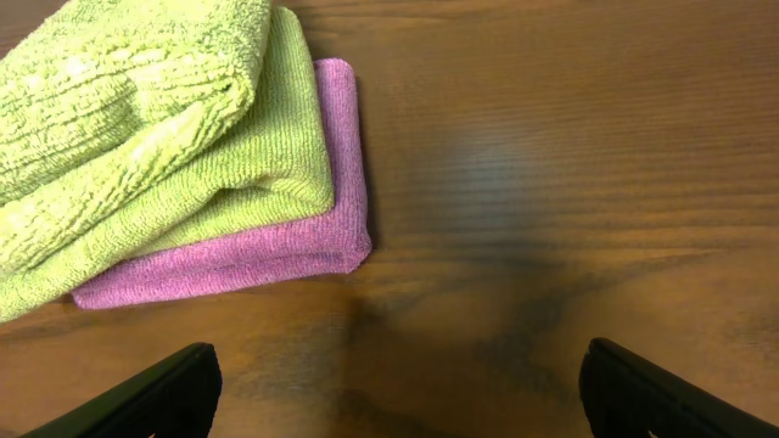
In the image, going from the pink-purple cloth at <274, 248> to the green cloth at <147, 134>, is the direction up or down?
up
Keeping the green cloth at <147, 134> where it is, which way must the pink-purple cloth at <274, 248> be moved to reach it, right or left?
left
